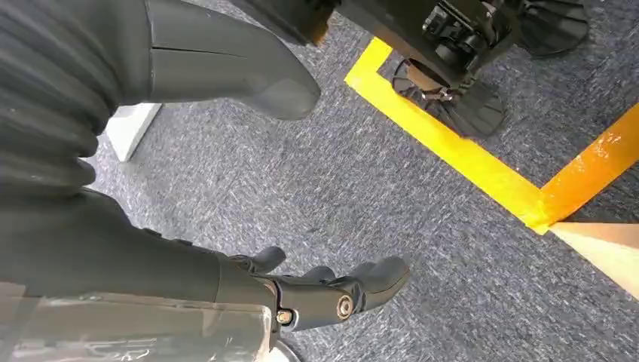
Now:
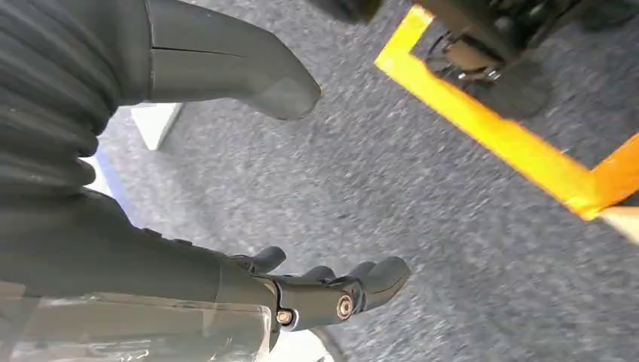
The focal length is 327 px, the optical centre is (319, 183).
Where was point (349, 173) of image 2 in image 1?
[318, 187]
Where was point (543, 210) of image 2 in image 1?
[499, 225]
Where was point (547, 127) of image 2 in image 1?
[502, 146]
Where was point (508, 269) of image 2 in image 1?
[469, 282]
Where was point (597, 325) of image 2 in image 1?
[550, 335]
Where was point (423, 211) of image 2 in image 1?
[389, 225]
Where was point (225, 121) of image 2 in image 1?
[198, 133]
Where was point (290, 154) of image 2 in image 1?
[261, 167]
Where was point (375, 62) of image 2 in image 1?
[345, 79]
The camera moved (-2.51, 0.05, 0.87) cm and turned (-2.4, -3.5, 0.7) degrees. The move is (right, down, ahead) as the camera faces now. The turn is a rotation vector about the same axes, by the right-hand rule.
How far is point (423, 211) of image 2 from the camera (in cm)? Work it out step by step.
Match in image 1: (389, 225)
Lens distortion: small
Without the rotation = (389, 225) rotated by (2.4, 3.5, -0.7) degrees = (410, 211)
Parallax in x = 410 − 423 = -13 px
Pixels from centre = 410 − 319 = 91 px
Depth = (focal length × move right − pixels from centre × move ahead) / parallax = (327 × (-2.51) − 91 × 0.87) / (-13) = (-820.77 − 79.17) / (-13) = -899.94 / (-13) = 69.2 cm
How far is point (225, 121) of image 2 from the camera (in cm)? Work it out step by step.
Match in image 1: (198, 133)
Lens distortion: small
Without the rotation = (198, 133) rotated by (2.4, 3.5, -0.7) degrees = (219, 121)
Parallax in x = 219 − 225 = -6 px, too small to triangulate
Depth ≈ 108.3 cm
